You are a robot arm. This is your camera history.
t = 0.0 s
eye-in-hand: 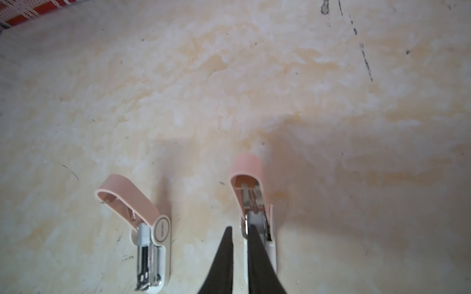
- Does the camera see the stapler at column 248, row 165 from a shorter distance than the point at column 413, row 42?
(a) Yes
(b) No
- a
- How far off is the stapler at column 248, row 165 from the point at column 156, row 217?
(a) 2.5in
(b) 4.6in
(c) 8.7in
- b
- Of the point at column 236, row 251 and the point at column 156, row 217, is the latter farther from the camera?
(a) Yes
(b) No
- a
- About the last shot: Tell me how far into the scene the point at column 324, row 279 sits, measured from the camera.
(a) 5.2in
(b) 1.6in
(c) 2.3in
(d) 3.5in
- a
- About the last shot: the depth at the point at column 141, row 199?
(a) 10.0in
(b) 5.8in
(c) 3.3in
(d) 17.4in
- b
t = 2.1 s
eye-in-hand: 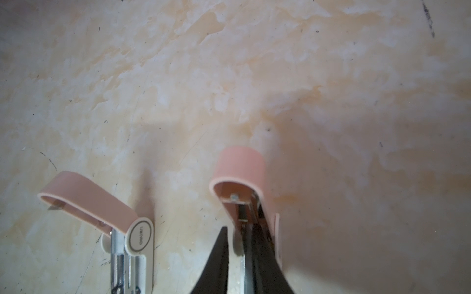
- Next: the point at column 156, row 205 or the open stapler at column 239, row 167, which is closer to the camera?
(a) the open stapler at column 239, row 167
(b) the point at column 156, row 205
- a
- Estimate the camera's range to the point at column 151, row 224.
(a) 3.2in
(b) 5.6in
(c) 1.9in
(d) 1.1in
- b
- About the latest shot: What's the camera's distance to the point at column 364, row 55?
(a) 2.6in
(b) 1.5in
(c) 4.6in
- c
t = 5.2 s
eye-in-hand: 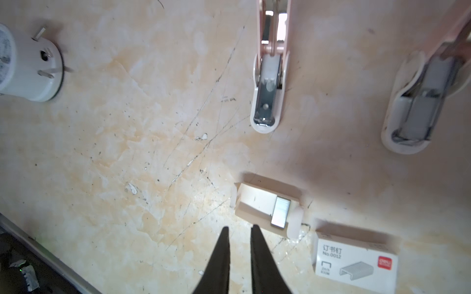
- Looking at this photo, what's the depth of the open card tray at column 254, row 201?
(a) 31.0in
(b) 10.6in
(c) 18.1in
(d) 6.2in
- d
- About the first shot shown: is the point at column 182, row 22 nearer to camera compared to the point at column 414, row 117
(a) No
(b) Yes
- a
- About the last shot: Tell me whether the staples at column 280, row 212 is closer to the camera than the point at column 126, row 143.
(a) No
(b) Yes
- b
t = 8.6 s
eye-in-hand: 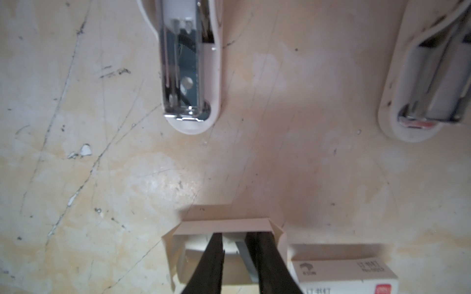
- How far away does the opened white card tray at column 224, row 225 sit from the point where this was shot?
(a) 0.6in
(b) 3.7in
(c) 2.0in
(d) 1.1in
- b
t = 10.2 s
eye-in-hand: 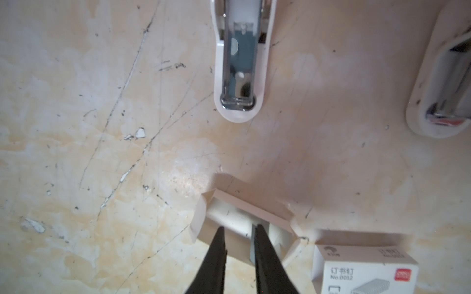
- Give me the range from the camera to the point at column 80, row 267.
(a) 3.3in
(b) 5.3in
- b
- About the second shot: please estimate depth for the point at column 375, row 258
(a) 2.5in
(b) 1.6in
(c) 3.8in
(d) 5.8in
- c
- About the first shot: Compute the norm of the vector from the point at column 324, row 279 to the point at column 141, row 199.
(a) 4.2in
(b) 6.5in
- b
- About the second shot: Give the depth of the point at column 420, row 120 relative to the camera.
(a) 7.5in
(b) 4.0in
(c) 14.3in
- b
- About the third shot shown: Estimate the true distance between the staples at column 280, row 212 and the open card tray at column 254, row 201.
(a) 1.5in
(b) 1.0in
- b
